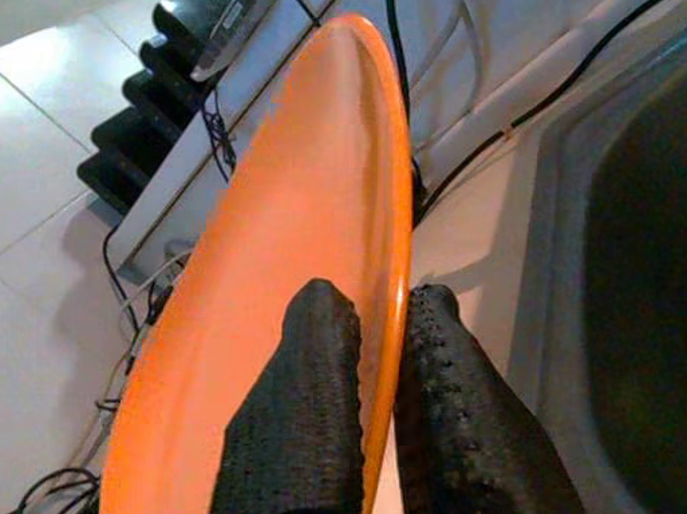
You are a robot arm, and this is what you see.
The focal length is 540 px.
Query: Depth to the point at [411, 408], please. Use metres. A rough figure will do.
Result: 0.07 metres
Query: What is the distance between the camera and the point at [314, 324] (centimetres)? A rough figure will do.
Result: 8 centimetres
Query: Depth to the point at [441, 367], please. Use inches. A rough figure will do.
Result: 3 inches
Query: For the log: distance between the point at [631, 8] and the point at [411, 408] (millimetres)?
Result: 454 millimetres
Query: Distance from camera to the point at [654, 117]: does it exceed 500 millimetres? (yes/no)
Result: no
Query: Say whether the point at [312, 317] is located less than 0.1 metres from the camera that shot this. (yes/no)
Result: yes
